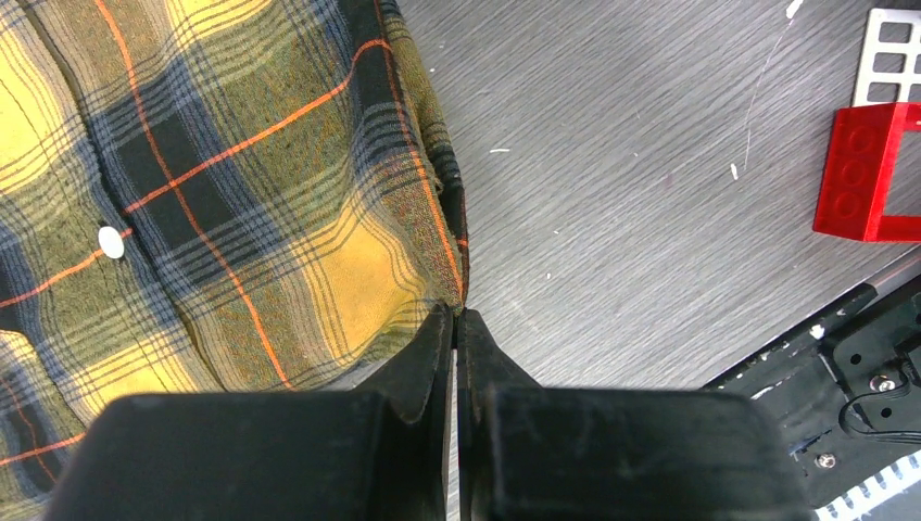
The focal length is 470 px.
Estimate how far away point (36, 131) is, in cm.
21.9
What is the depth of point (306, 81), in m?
0.215
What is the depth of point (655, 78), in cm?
23.3
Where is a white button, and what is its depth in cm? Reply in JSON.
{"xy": [110, 238], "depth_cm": 23.0}
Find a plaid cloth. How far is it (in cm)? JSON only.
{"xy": [225, 127], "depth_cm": 21.9}
